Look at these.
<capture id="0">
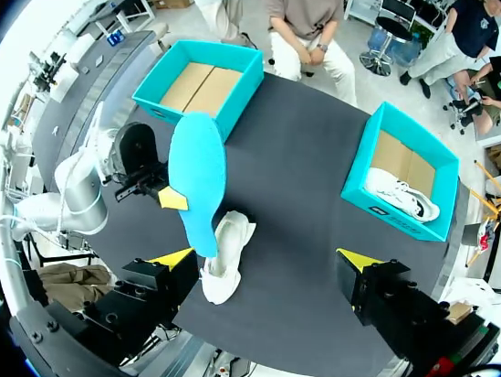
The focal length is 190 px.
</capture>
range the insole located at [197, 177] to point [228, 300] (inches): 19
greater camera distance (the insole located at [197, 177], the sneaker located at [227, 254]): sneaker
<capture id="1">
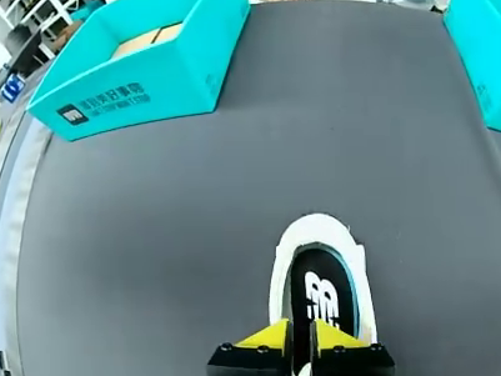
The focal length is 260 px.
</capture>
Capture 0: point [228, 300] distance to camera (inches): 21
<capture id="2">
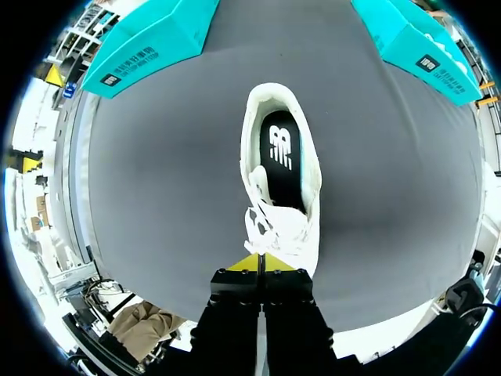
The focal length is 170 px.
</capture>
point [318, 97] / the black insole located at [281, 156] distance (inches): 5
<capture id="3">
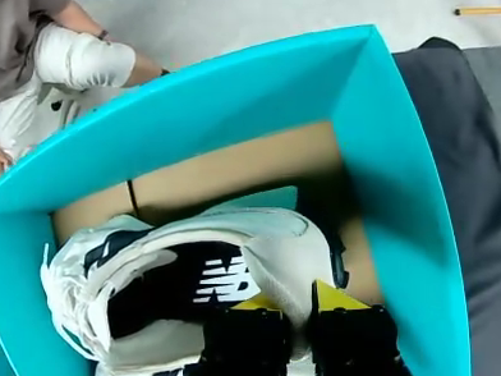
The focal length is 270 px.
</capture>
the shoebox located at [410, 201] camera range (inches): 5
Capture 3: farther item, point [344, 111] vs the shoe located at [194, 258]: point [344, 111]
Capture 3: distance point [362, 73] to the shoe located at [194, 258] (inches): 6
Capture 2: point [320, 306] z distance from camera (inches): 11
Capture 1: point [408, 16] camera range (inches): 15
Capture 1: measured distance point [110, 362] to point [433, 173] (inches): 20
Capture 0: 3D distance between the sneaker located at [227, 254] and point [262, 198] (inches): 8
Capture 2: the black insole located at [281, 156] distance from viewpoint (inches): 8
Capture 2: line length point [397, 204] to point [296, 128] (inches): 9
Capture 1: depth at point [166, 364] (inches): 10
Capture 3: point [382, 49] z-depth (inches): 4
